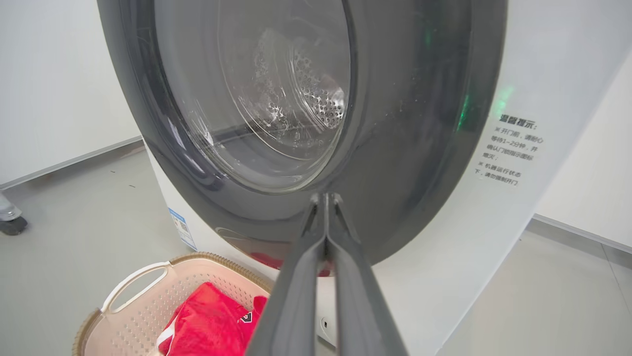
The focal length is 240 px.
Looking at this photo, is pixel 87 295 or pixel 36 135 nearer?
pixel 87 295

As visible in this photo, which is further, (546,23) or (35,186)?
(35,186)

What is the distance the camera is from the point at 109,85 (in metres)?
0.789

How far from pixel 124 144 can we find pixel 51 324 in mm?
627

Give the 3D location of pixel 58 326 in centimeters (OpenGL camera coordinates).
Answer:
(-48.3, -28.4, -43.6)

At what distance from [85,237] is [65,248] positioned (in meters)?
0.048

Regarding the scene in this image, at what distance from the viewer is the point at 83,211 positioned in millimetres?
709

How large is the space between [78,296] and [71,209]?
35.4 centimetres

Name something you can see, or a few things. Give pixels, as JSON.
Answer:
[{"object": "door", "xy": [410, 148]}]

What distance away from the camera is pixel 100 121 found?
0.798 m

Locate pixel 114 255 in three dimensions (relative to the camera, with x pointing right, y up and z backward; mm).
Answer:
(-489, -193, -592)

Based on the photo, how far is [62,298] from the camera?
0.483 metres

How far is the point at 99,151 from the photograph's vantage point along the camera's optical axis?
82.1 cm

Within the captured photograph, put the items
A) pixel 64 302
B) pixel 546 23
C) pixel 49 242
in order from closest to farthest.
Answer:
pixel 546 23
pixel 64 302
pixel 49 242

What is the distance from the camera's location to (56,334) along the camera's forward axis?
42.5cm

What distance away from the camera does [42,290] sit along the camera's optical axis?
0.494 metres

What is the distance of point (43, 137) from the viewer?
0.687 meters

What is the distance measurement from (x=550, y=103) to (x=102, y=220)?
935 millimetres
